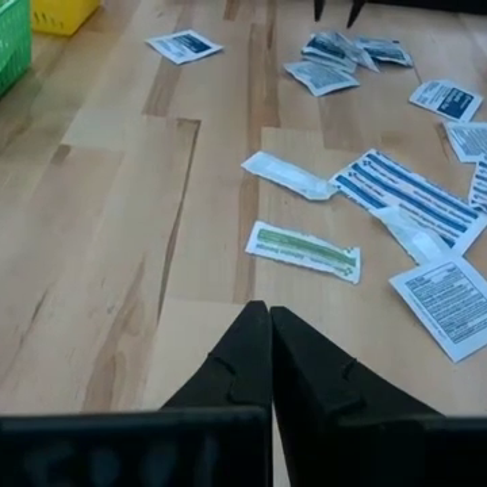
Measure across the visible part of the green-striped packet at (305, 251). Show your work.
Real size ≈ 6.1 cm
Endpoints: (251, 235), (360, 267)
Apparent size = sqrt((360 - 251)^2 + (267 - 235)^2) = 114 px
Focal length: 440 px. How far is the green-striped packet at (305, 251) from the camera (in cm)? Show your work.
Distance = focal length * real size / apparent size = 440 * 6.1 / 114 = 23.5 cm
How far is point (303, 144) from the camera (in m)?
0.303
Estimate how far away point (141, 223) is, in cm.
24.1
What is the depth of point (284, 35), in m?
0.422
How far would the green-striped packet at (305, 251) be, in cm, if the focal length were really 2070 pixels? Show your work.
Distance = focal length * real size / apparent size = 2070 * 6.1 / 114 = 110.8 cm
